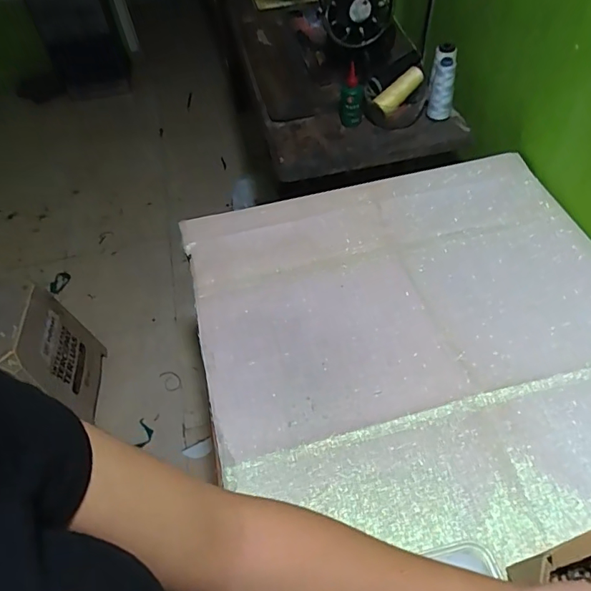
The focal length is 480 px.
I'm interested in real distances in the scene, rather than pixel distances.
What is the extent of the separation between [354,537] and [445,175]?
67.7 centimetres

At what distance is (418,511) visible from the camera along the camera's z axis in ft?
1.717

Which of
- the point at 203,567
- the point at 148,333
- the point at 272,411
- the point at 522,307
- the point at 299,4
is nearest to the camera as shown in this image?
the point at 203,567

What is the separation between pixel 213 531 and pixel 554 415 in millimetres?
464

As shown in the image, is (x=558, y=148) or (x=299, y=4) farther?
(x=299, y=4)

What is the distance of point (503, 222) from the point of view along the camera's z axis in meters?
0.783

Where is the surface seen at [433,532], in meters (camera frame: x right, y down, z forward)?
(0.145, 0.249, 0.507)

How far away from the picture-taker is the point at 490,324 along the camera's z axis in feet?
2.170

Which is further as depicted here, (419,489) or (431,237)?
(431,237)

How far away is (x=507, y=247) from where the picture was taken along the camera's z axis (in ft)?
2.456

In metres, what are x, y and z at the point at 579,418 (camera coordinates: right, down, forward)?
(0.340, 0.147, 0.577)

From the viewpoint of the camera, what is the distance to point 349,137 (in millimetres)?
981

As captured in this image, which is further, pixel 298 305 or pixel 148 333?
pixel 148 333

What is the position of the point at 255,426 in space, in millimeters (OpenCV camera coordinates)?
(-49, 162, 595)

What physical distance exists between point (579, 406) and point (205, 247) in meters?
0.582

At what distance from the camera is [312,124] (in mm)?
1042

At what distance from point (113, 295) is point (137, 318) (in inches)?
7.49

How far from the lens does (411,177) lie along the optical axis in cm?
86.3

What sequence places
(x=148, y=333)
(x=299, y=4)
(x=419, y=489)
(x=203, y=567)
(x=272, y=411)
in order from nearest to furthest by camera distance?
(x=203, y=567)
(x=419, y=489)
(x=272, y=411)
(x=299, y=4)
(x=148, y=333)

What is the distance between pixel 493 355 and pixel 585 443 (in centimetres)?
14.2

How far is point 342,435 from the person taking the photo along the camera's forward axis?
1.912 ft

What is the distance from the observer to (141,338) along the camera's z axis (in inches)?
65.51

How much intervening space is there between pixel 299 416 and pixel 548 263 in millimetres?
437
